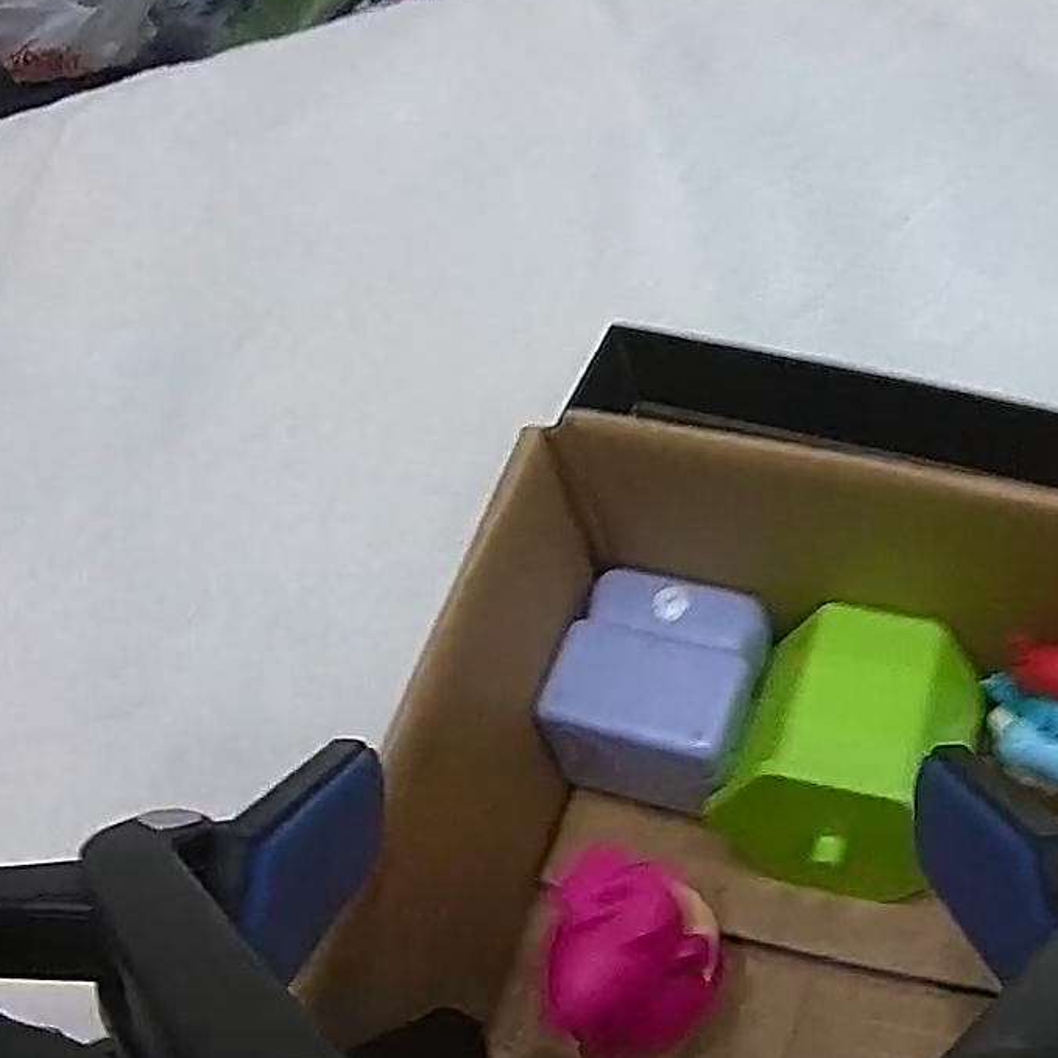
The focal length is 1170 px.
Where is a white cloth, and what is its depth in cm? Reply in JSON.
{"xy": [145, 419], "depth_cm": 37.1}
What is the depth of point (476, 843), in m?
0.231
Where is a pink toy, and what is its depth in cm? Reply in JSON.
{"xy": [627, 951], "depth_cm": 21.1}
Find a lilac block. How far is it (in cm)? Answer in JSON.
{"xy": [655, 684], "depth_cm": 24.8}
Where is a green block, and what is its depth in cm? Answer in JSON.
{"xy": [849, 736], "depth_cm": 22.9}
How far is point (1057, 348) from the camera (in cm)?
33.9
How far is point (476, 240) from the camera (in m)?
0.392
